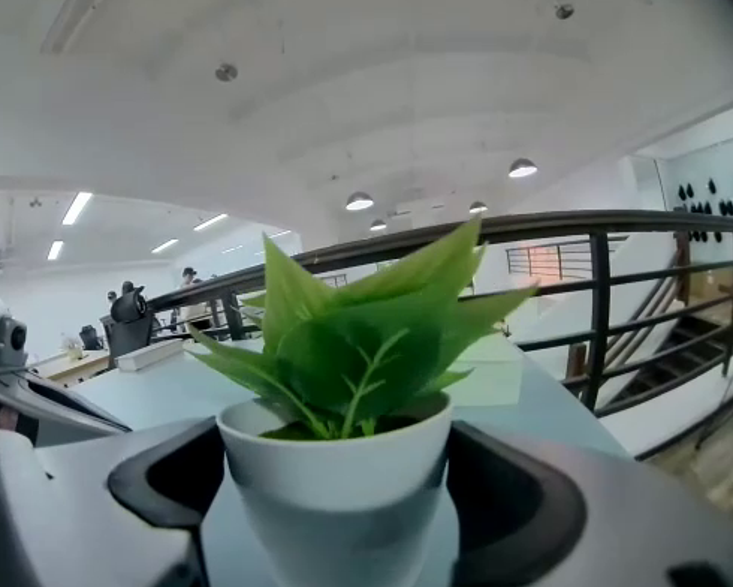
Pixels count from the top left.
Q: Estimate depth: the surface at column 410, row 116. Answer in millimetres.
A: About 3466 millimetres from the camera.
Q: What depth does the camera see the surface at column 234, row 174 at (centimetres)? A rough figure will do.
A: Estimated at 287 centimetres.
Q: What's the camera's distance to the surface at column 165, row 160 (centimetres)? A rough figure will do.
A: Depth: 173 centimetres.
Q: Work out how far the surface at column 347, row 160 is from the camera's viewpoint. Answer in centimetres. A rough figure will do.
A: 459 centimetres.
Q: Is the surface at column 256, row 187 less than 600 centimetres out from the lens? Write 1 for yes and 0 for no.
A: 1
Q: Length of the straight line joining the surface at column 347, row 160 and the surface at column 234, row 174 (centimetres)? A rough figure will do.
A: ~257 centimetres
